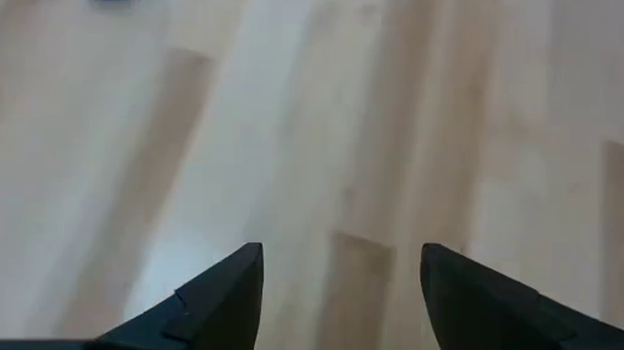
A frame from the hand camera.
camera to point <31, 76> distance pls Answer: Close to 22.4 centimetres.
How far is point <547, 200> from me, looking through this camera? Answer: About 25.6 centimetres from the camera.
Depth to point <166, 1>, please. Answer: I'd say 25.3 centimetres.
Quick one: depth of point <156, 121>? Answer: It's roughly 22.8 centimetres from the lens.
Estimate the camera's range to point <425, 131>. Answer: Close to 25.6 centimetres.
What depth does the camera see point <201, 110> at? Answer: Around 23.5 centimetres.
Work out how far point <619, 111> is from the camera's viewpoint. Answer: About 28.8 centimetres from the camera.
